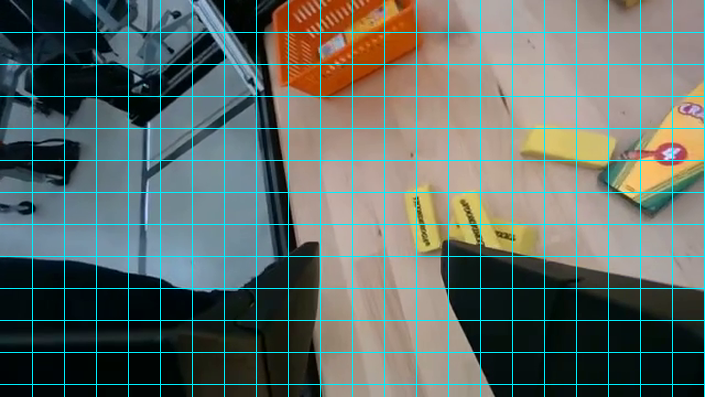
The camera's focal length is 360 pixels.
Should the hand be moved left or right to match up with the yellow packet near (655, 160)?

right

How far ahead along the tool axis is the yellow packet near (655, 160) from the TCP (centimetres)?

11.8 cm

